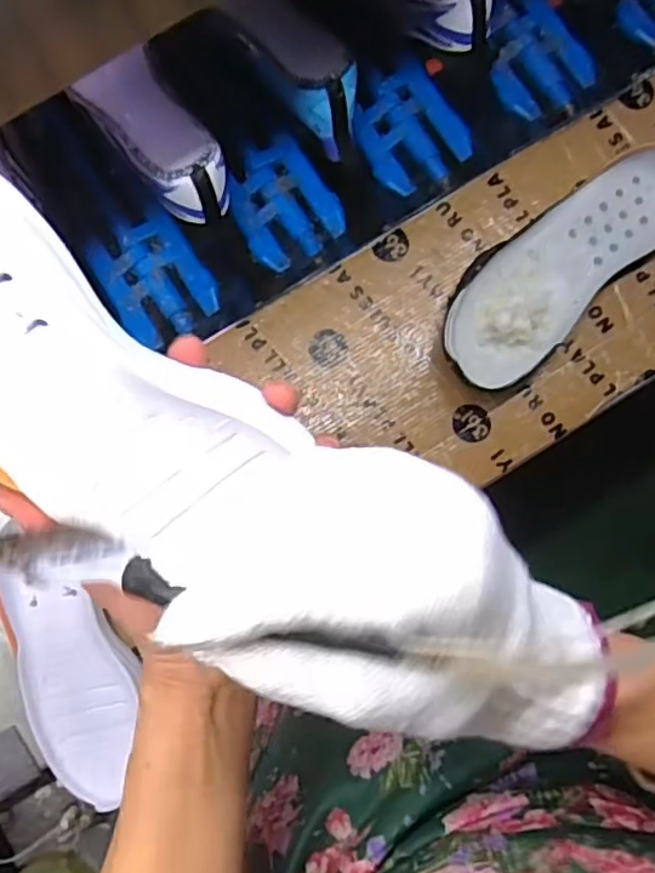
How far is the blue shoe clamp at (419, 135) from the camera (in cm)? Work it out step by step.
Endpoints: (367, 80), (446, 185)
Real size ≈ 12.2 cm
Size in the image = sqrt((446 - 367)^2 + (185 - 80)^2) = 131 px
Focal length ≈ 700 px
Distance from the camera = focal length * real size / size in the image = 700 * 12.2 / 131 = 65.2 cm
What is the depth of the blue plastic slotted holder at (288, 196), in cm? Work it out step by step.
Endpoints: (257, 149), (312, 259)
Real size ≈ 11.4 cm
Size in the image = sqrt((312 - 257)^2 + (259 - 149)^2) = 123 px
Distance from the camera = focal length * real size / size in the image = 700 * 11.4 / 123 = 64.9 cm
